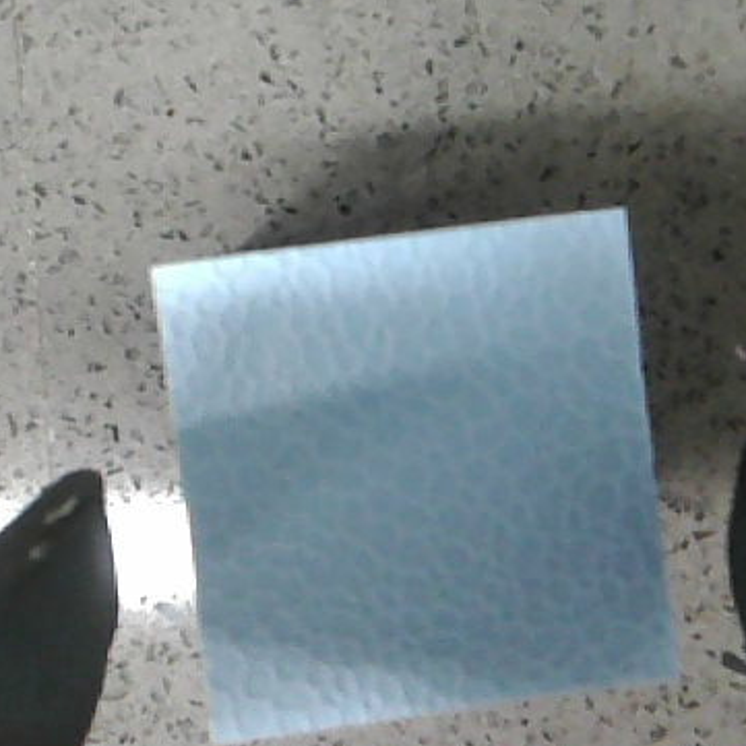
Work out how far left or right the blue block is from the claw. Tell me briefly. I'd say 0.4cm to the left.
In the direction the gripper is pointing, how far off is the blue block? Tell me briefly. Roughly 1.5cm.
